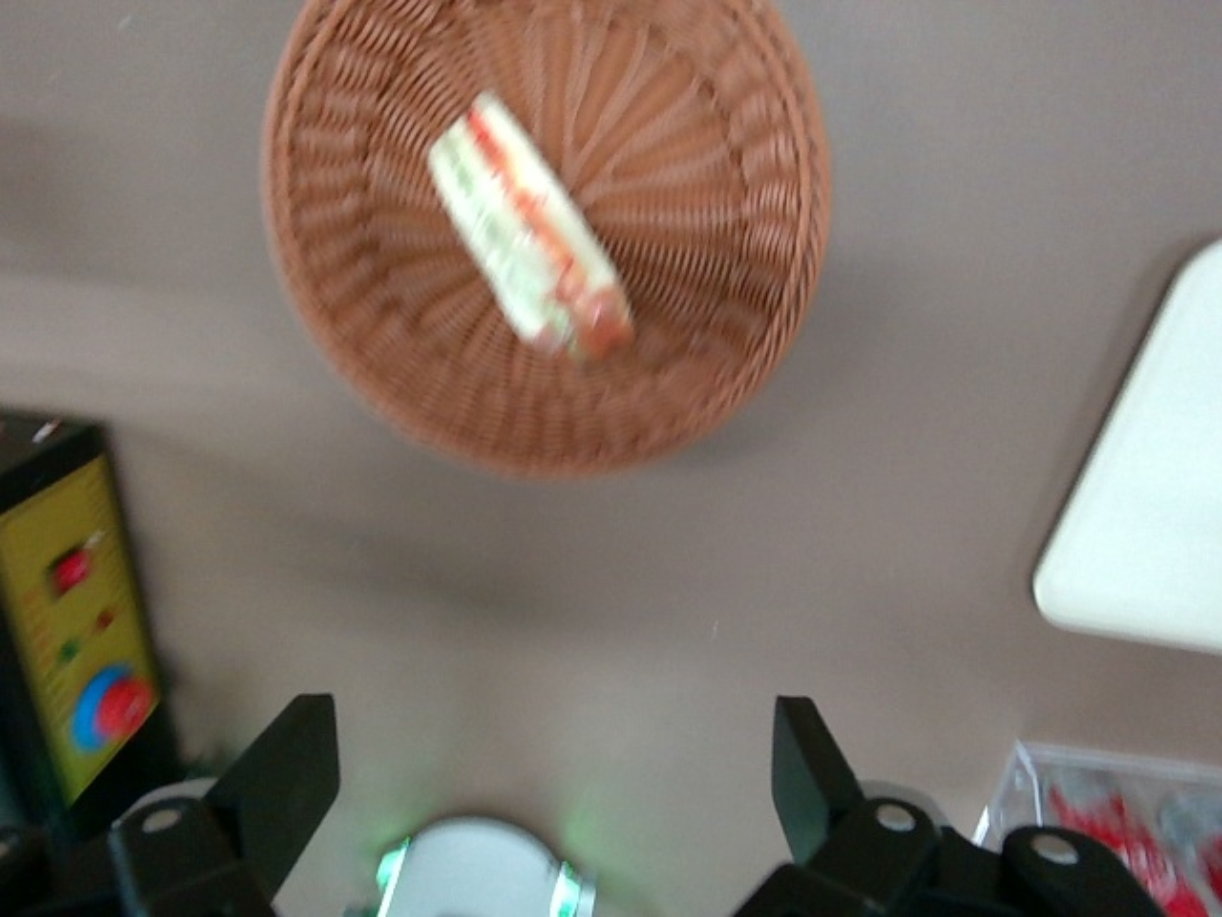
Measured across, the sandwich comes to 5.3 centimeters.
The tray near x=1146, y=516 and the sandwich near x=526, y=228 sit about 44.3 centimeters from each other.
